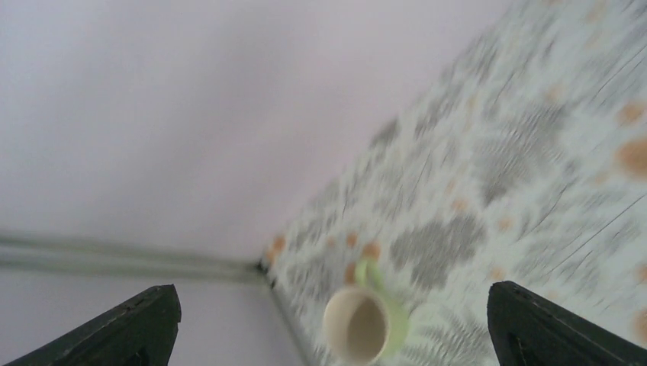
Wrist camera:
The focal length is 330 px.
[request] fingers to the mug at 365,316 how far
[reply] Something like 337 mm.
